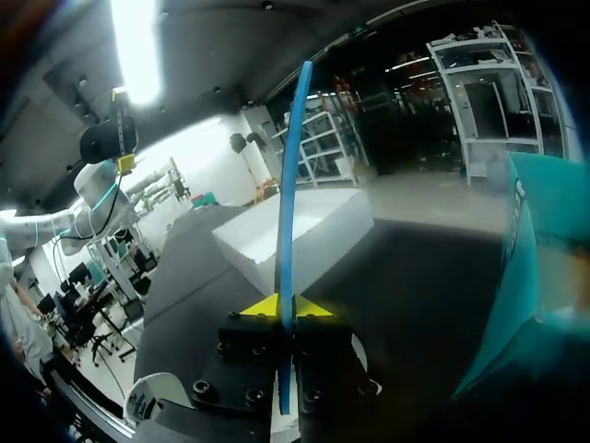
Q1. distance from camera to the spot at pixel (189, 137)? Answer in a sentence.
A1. It's roughly 3.89 metres from the lens.

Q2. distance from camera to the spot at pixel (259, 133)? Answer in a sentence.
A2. It's roughly 4.74 metres from the lens.

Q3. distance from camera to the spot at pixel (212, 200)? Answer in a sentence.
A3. It's roughly 2.77 metres from the lens.

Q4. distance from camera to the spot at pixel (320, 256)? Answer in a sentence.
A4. It's roughly 0.35 metres from the lens.

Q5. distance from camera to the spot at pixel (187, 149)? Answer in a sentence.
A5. It's roughly 3.90 metres from the lens.

